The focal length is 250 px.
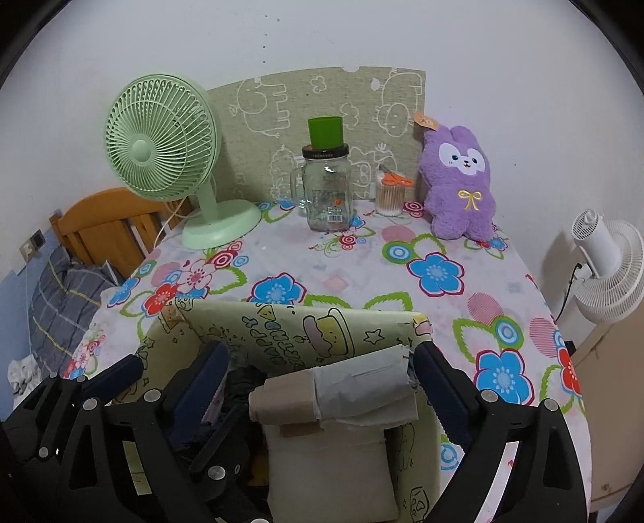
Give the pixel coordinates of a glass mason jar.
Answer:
(325,194)

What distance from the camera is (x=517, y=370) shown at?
7.47 inches

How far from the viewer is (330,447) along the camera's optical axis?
0.11 m

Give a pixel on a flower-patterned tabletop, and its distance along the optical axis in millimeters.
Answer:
(439, 277), 310 millimeters

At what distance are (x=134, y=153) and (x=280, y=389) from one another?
365mm

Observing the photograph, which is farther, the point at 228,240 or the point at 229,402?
the point at 228,240

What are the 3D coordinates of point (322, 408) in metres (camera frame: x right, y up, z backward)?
(0.001, -0.065, -0.108)

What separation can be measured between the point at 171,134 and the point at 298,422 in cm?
35.0

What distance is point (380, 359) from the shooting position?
0.351 feet

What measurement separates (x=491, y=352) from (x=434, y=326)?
0.08m

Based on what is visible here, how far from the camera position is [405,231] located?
0.40 meters

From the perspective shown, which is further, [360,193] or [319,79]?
[360,193]

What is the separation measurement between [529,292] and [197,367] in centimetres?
40.0

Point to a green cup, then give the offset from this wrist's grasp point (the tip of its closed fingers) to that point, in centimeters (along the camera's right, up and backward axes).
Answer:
(325, 130), offset (0.7, 24.7, -18.8)

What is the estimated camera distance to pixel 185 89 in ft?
0.71

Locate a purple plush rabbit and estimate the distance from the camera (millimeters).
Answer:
[458, 181], 338 millimeters

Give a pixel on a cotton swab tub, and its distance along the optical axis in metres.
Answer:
(389, 197), 0.421 metres

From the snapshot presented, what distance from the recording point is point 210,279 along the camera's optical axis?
0.35 metres

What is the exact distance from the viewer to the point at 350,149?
44.9cm

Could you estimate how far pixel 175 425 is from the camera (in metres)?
0.06

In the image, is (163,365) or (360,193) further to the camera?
(360,193)

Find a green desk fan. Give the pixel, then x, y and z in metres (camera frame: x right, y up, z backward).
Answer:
(161,148), at (-0.218, 0.175, -0.256)

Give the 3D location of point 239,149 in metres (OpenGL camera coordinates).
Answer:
(-0.176, 0.275, -0.473)
